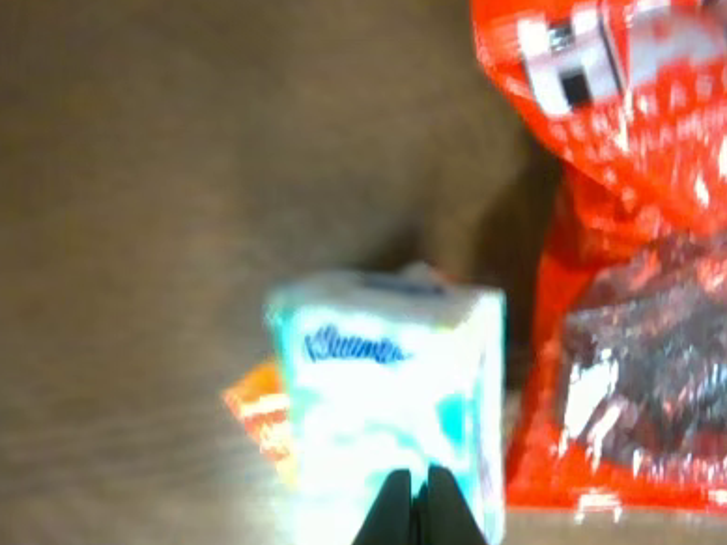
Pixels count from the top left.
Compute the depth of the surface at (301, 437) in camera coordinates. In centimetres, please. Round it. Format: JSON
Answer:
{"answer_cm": 15}
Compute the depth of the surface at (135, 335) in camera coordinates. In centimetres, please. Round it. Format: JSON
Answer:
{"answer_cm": 24}
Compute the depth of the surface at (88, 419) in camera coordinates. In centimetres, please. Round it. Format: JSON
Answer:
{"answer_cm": 27}
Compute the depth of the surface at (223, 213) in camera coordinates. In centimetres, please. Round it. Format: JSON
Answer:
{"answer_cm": 21}
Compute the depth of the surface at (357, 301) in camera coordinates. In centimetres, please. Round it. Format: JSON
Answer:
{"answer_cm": 14}
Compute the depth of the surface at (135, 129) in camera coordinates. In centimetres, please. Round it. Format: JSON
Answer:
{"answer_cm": 21}
